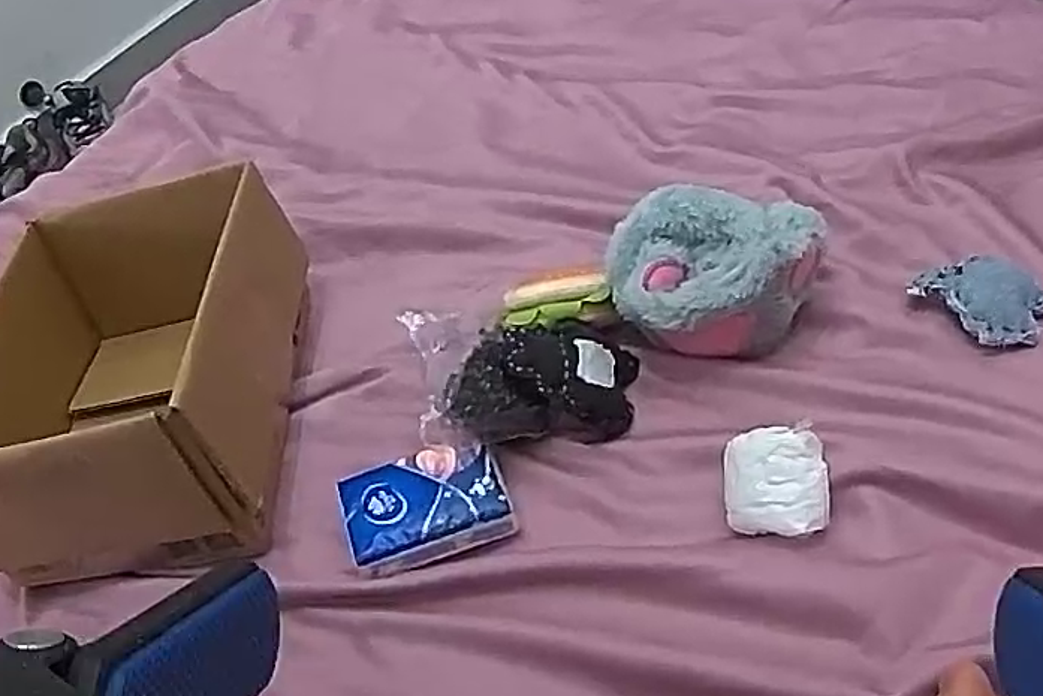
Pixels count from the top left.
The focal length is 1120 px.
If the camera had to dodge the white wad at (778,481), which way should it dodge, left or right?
Left.
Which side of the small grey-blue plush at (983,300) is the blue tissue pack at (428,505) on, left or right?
Left.
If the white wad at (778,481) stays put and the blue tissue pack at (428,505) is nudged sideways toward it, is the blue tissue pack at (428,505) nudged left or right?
Right.
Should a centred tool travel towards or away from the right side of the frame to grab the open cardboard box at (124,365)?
Away from.
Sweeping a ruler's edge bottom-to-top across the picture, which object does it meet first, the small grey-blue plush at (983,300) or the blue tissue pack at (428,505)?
The blue tissue pack.
